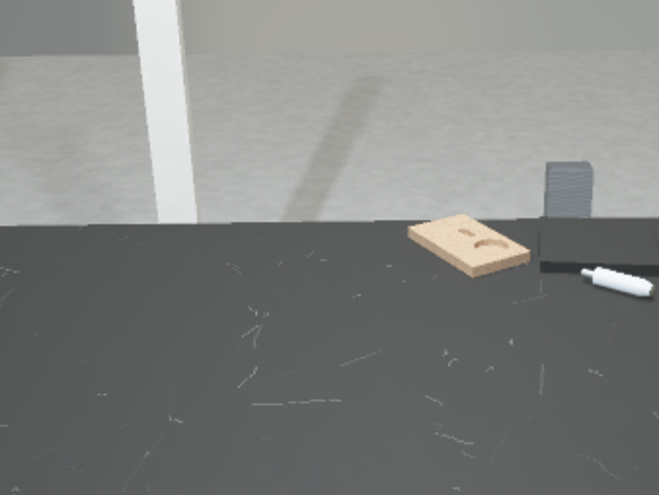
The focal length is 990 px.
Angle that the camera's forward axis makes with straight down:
66 deg
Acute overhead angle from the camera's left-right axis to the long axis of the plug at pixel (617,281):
40 deg
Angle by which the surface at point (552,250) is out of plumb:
90 deg
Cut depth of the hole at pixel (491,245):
5 mm
